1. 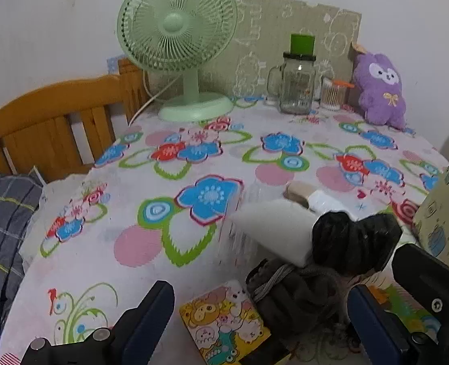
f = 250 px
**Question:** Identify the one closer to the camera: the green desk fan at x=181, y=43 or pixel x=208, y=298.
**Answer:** pixel x=208, y=298

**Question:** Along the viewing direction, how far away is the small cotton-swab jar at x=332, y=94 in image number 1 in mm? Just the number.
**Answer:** 546

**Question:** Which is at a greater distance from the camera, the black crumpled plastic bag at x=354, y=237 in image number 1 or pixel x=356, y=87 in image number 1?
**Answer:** pixel x=356, y=87 in image number 1

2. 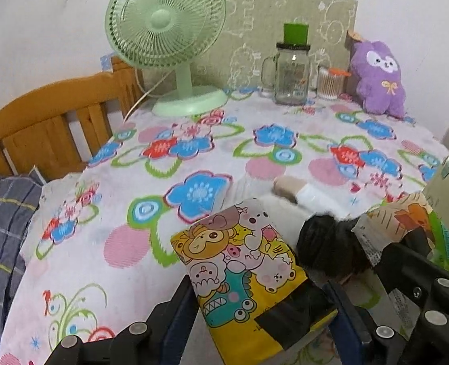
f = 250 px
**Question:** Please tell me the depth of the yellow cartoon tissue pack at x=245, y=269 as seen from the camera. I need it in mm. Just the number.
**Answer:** 99

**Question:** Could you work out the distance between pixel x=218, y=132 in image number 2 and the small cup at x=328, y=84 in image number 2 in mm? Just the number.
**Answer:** 317

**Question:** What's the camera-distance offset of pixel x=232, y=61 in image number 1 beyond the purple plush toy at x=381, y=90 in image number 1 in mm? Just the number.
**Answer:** 118

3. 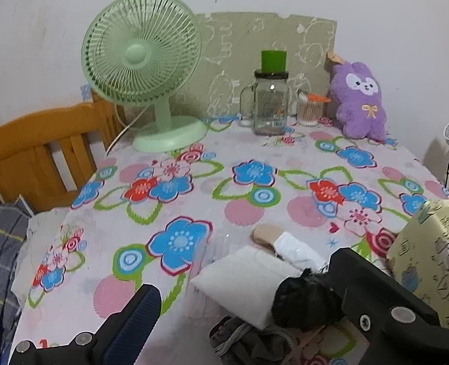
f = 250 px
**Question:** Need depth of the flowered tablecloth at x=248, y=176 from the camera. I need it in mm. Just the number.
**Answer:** 400

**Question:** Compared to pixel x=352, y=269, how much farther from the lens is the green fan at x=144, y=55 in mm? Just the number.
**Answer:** 275

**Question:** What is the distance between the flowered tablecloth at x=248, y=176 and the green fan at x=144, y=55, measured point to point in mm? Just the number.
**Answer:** 267

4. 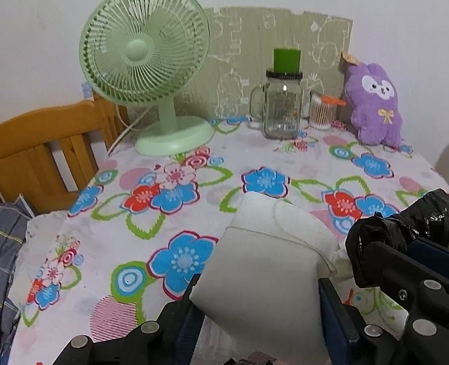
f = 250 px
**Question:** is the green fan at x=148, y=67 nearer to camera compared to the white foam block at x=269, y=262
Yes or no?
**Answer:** no

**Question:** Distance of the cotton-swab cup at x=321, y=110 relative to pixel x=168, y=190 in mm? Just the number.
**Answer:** 374

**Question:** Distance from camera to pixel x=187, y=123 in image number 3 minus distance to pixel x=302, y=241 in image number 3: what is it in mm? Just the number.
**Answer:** 316

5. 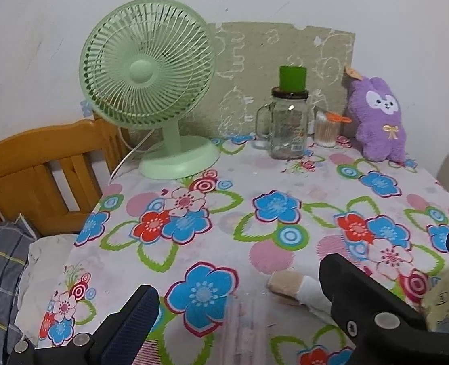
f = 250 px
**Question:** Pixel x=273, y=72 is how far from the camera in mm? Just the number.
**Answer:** 531

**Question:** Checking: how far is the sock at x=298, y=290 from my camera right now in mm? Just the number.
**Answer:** 221

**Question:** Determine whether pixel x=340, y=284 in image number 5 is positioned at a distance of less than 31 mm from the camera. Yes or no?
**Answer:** no

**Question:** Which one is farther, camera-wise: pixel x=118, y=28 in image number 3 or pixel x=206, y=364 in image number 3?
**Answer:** pixel x=118, y=28 in image number 3

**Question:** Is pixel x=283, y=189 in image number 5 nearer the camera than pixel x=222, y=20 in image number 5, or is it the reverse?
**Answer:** pixel x=283, y=189 in image number 5

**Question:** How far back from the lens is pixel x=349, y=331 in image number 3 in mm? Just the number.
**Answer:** 177

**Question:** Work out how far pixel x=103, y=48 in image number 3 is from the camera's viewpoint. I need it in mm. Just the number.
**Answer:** 340

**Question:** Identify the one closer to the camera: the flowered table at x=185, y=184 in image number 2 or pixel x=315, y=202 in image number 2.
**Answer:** pixel x=315, y=202 in image number 2

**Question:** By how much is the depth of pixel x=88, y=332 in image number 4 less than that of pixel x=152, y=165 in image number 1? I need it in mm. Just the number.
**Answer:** 177

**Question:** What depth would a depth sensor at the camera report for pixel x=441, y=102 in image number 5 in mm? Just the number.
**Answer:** 517

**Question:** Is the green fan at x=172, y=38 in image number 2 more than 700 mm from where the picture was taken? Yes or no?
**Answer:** no

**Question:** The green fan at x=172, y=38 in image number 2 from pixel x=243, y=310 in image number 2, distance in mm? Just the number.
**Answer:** 422

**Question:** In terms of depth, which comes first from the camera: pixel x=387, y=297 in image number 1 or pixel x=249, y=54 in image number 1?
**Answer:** pixel x=387, y=297 in image number 1

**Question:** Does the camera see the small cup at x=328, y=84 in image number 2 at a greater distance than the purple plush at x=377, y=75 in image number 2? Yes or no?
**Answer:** yes

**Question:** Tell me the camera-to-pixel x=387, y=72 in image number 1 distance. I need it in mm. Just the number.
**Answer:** 485

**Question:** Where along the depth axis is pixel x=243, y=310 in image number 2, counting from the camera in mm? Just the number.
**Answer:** 86

